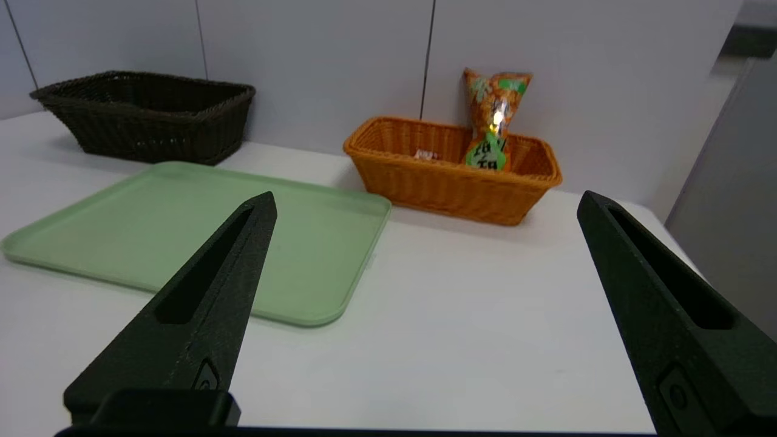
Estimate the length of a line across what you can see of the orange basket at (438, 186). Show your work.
Physical size ≈ 25.8 cm
Edges: (349, 155), (552, 186)
Size in pixels = √((552 - 349)² + (186 - 155)²) = 205 px
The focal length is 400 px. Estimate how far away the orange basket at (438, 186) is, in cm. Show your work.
Distance = focal length × physical size / size in pixels = 400 × 25.8 / 205 = 50.3 cm
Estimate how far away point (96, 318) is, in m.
0.35
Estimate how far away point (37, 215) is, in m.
0.49
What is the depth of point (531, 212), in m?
0.60
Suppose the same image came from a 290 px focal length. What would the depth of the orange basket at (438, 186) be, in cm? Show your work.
Distance = focal length × physical size / size in pixels = 290 × 25.8 / 205 = 36.5 cm
